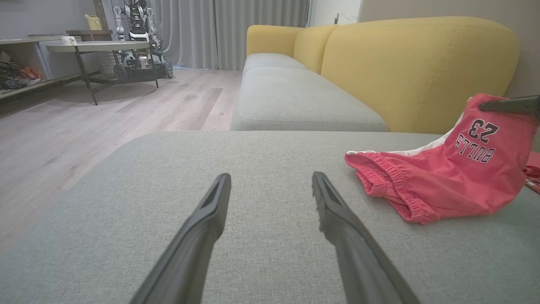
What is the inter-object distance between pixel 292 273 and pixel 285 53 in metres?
2.72

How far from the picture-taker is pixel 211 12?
3.09m

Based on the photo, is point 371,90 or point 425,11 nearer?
point 371,90

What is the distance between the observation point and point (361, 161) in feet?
1.04

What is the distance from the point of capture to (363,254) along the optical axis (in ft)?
0.20

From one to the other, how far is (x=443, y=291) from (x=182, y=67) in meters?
3.89

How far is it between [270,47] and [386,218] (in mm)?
2682

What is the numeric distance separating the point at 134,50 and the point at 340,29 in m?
2.29

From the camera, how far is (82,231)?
0.24 meters

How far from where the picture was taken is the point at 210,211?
0.246 feet

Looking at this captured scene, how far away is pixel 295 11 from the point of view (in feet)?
10.48

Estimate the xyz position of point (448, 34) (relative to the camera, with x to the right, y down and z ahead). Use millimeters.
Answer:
(531, -331, 581)

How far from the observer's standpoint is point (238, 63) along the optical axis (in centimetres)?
347.7

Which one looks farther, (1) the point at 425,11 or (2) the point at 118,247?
(1) the point at 425,11

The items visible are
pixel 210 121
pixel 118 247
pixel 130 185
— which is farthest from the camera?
pixel 210 121

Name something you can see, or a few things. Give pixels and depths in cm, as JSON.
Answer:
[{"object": "garment", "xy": [456, 177], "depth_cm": 29.7}, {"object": "yellow backrest", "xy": [417, 72], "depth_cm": 65.5}]

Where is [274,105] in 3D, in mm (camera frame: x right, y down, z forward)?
(20, -149, 753)

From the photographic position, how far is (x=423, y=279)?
206mm
